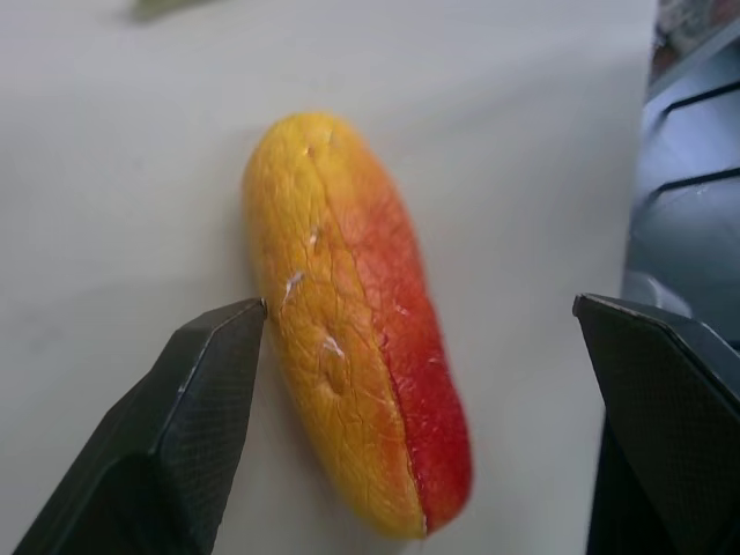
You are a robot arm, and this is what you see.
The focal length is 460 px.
- What's the range from the camera to the spot at pixel (202, 392) in centimetres? Answer in a sentence.
- The distance between the lens and the spot at pixel (202, 392) is 6.6 centimetres.
- Does the gap between the lens and the spot at pixel (596, 309) exceed 17 centimetres?
- nope
- Pick the farther one: the spot at pixel (214, 325) or the spot at pixel (29, 324). Answer in a sentence.
- Between the spot at pixel (214, 325) and the spot at pixel (29, 324), the greater distance from the camera belongs to the spot at pixel (29, 324).
